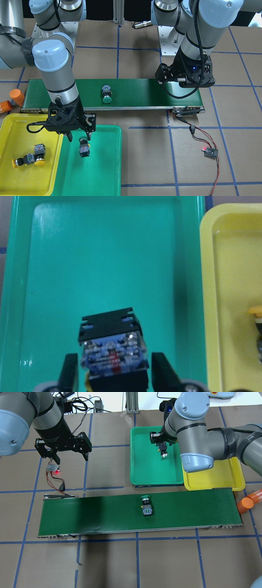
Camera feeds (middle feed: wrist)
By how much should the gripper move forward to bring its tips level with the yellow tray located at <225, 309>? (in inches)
5.9 inches
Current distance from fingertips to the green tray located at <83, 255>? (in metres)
0.205 metres
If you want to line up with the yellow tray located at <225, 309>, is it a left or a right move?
right
